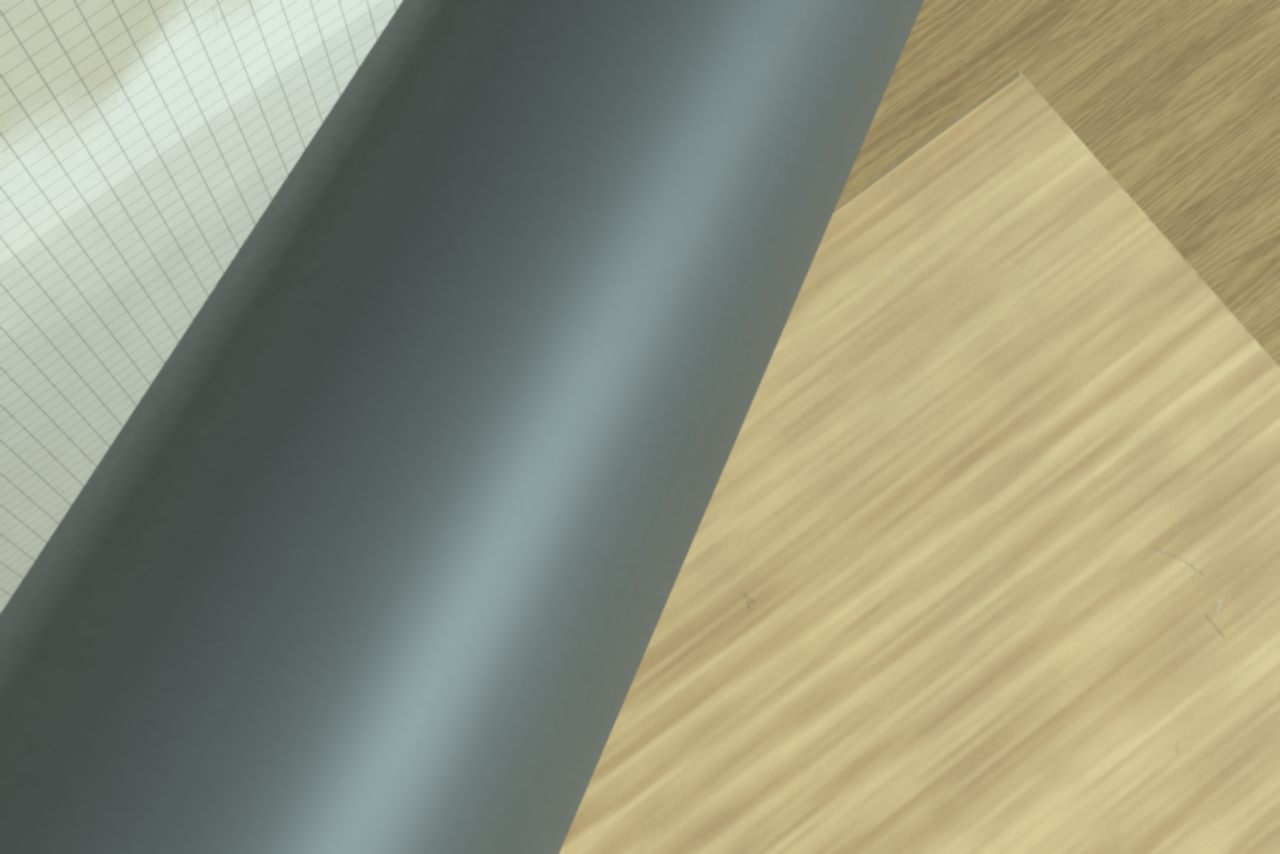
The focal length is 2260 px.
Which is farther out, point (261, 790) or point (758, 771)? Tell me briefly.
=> Depth comparison of point (261, 790) and point (758, 771): the farther is point (758, 771).
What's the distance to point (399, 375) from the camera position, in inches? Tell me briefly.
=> The estimated depth of point (399, 375) from the camera is 7.5 inches.
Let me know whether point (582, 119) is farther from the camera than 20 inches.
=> no
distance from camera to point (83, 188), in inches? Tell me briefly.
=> From the viewpoint of this photo, point (83, 188) is 31.7 inches away.
